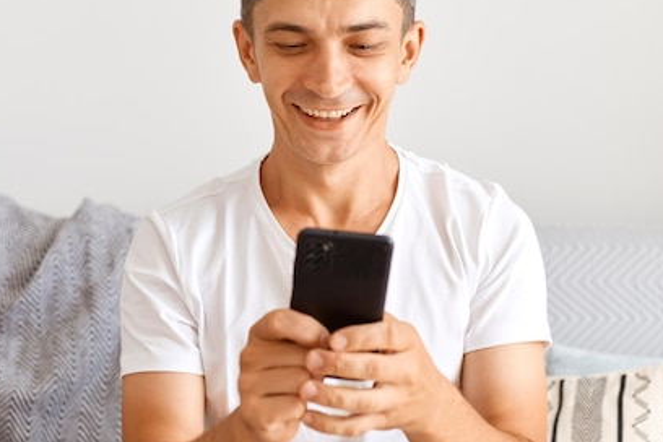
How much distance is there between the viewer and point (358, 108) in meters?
1.40

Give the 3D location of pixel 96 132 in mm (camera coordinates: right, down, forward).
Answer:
(-443, -167, 2546)

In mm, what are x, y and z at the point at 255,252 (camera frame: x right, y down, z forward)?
(-83, 35, 1481)

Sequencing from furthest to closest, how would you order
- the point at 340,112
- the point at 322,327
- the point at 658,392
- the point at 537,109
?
the point at 537,109 > the point at 658,392 > the point at 340,112 > the point at 322,327

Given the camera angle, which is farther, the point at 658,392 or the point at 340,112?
the point at 658,392

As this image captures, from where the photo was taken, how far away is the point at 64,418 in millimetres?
2118

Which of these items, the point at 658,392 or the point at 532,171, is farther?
the point at 532,171

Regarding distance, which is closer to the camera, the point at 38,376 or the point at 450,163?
the point at 38,376

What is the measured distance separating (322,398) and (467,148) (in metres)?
1.40

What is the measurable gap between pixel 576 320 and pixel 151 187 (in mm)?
841

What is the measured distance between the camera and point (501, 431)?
1378 mm

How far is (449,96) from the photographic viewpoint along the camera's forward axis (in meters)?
2.49

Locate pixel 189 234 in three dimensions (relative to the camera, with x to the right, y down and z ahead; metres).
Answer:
(-0.16, 0.02, 1.49)

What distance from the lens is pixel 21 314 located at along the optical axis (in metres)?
2.18

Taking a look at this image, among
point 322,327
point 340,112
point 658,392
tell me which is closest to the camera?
point 322,327

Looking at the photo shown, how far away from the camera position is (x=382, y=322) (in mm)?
1160

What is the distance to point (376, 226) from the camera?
4.88 feet

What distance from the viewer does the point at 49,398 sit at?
2.10m

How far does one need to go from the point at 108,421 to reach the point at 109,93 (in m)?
0.68

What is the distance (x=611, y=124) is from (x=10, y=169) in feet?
3.70

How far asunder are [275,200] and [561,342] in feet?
2.86

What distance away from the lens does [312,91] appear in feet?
4.51

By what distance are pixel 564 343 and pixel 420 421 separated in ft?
3.49
